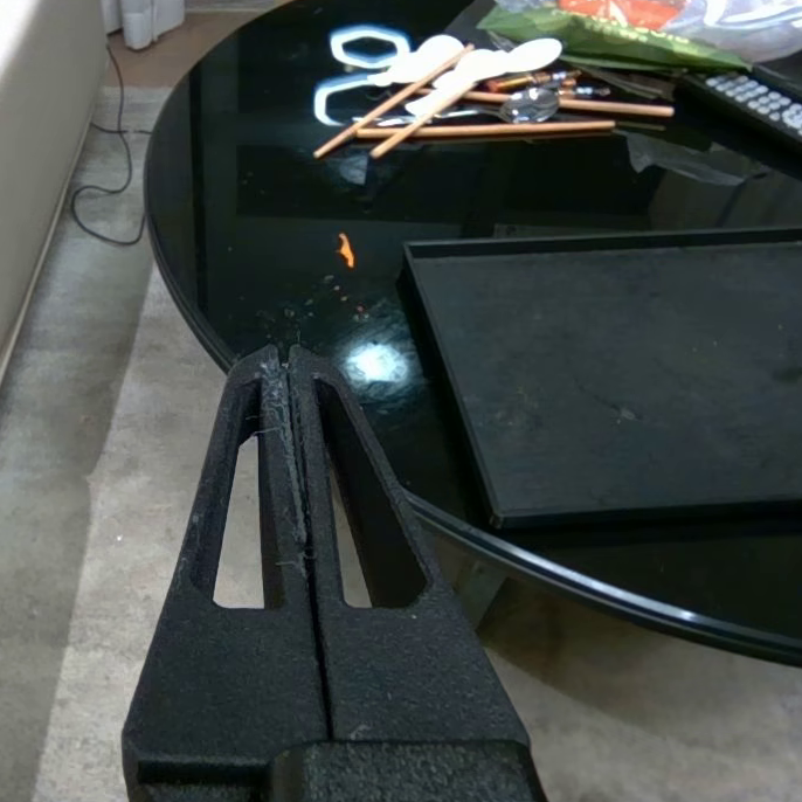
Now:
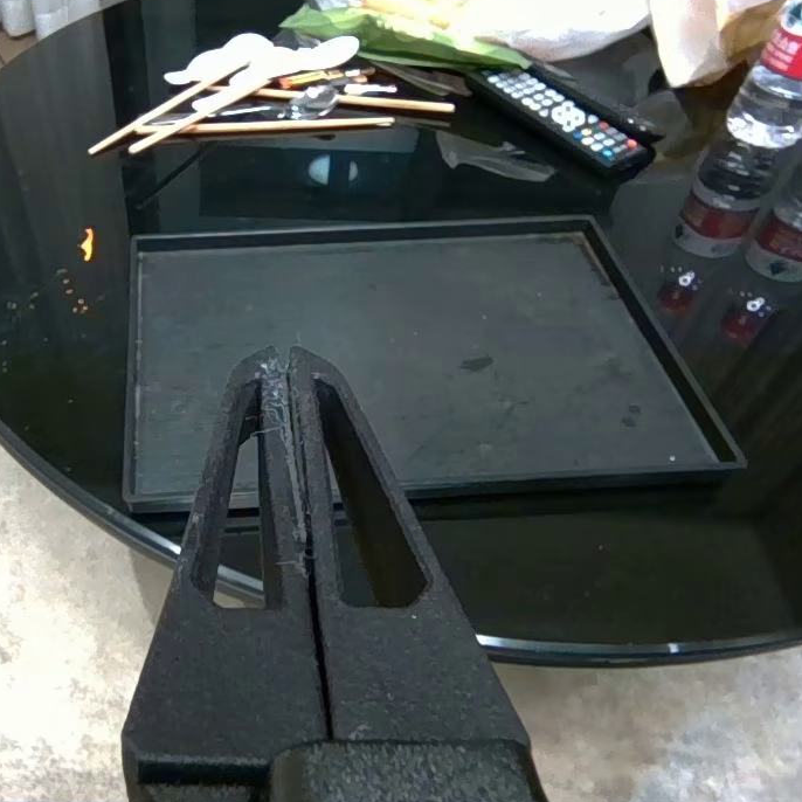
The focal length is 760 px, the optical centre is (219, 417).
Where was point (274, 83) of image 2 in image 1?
[481, 86]
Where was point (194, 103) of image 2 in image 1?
[407, 106]
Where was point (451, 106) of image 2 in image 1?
[670, 110]
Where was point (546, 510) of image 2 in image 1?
out of view
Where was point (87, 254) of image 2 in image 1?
[348, 260]
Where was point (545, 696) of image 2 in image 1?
[747, 705]
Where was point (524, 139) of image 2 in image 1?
[745, 143]
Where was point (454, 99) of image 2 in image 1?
[668, 103]
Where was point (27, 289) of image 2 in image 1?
[300, 296]
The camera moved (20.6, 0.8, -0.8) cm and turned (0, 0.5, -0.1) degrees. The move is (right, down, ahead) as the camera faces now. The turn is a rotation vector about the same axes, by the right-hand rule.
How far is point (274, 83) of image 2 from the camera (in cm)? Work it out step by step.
Same point in image 1: (481, 86)
Lens distortion: small
Corrected for the turn = (481, 86) rotated by (0, -0.5, 0.1) degrees = (474, 87)
Shift in x = 474 − 274 = 200 px
Pixels from centre = 474 − 219 = 255 px
Depth = (focal length × move right − pixels from centre × move ahead) ÷ shift = (760 × 20.6 − 255 × (-0.8)) ÷ 200 = (15656 − (-204)) ÷ 200 = 15860 ÷ 200 = 79.3 cm
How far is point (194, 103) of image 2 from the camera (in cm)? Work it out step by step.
Same point in image 1: (407, 106)
Lens distortion: small
Corrected for the turn = (407, 106) rotated by (0, -0.5, 0.1) degrees = (401, 107)
Shift in x = 401 − 194 = 207 px
Pixels from centre = 401 − 219 = 182 px
Depth = (focal length × move right − pixels from centre × move ahead) ÷ shift = (760 × 20.6 − 182 × (-0.8)) ÷ 207 = (15656 − (-145.6)) ÷ 207 = 15801.6 ÷ 207 = 76.3 cm
